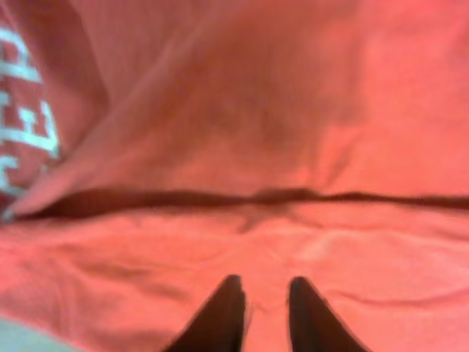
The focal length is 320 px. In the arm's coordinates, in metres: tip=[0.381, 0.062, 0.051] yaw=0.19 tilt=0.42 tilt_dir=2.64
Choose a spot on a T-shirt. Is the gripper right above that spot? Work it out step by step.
T-shirt: at (271, 141)
Where the gripper would land: (305, 229)
Offset right in the picture ≈ -0.018 m
Offset up in the picture ≈ 0.041 m
Picture right, in the arm's axes = (cos(yaw), sin(yaw)) = (cos(0.19), sin(0.19)) = (0.982, 0.189)
Picture up, in the arm's axes = (-sin(yaw), cos(yaw)) = (-0.189, 0.982)
Move = offset right × picture right + offset up × picture up = -0.018 × (0.982, 0.189) + 0.041 × (-0.189, 0.982) = (-0.025, 0.037) m
Goal = tip + move = (0.381, 0.062) + (-0.025, 0.037) = (0.356, 0.099) m
Distance to move = √((-0.025)² + 0.037²) = 0.045 m
Lined up (within 0.02 m)? 0.045 ≥ 0.02, so no
